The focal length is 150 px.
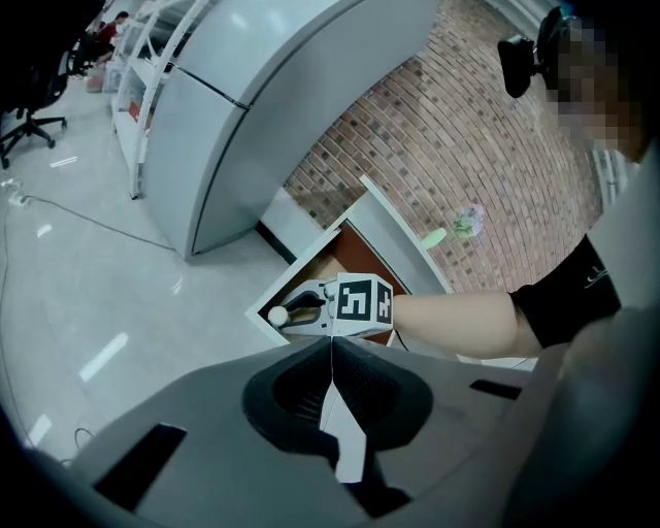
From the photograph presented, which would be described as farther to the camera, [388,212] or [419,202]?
[419,202]

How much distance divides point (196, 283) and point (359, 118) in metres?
1.191

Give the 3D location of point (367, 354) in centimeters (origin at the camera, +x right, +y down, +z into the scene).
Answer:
(2.1, 5.3, 8.1)

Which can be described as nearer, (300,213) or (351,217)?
(351,217)

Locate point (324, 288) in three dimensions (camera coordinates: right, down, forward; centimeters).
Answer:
(-1.3, 4.7, 27.6)

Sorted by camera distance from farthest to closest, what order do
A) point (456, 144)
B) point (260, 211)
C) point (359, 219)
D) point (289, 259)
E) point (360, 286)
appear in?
point (289, 259), point (260, 211), point (456, 144), point (359, 219), point (360, 286)

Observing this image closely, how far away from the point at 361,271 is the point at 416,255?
0.604 ft

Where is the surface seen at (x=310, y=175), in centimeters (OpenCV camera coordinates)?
(-12.4, -52.4, 87.0)

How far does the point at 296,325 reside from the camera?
27.3 centimetres

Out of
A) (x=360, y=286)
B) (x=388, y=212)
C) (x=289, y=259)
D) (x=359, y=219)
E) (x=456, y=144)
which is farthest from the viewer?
(x=289, y=259)

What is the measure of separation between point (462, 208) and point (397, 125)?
589 mm

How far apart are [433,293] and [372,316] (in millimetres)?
249

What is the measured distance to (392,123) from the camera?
62.9 centimetres

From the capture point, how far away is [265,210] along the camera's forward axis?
1.018m

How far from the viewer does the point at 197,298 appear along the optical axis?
58.1 centimetres

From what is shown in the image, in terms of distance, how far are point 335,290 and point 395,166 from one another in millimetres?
812

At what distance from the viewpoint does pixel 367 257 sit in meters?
0.412

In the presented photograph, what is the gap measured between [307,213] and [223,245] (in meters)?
0.563

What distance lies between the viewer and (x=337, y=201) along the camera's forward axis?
903mm

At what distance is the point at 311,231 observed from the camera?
100.9 centimetres

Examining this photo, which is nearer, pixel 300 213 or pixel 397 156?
pixel 397 156

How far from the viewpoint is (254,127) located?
360 mm

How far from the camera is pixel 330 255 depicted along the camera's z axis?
19.35 inches
